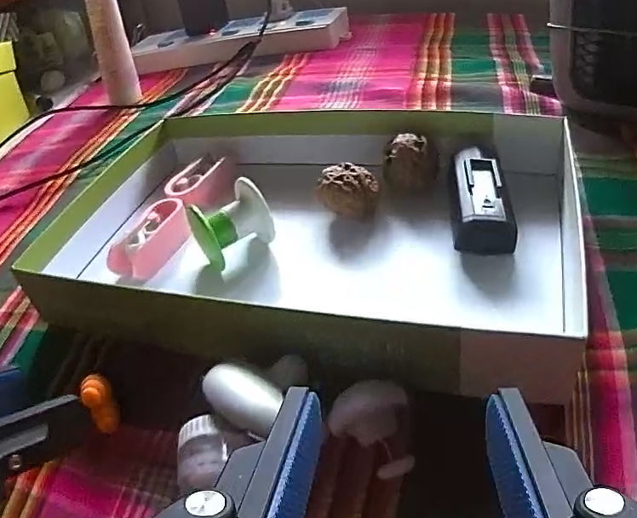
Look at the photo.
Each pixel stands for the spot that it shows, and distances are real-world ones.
Length of the straight line joining the point at (312, 440) and the point at (512, 280)?
=> Roughly 12.8 cm.
From the camera, how far is the point at (512, 280)?
=> Roughly 20.4 cm.
Estimate the depth separation of the point at (119, 275) relative to the point at (140, 330).
=> Roughly 5.1 cm.
From this vantage point, how far off is the green spool @ (224, 227)?
=> Roughly 23.3 cm.
Camera-to-point at (513, 198) range?
=> Roughly 24.3 cm.
How far does the camera sit from the point at (106, 120)?
=> Roughly 44.9 cm.
Which one is more in the foreground, the point at (312, 440) or the point at (31, 324)?
=> The point at (312, 440).
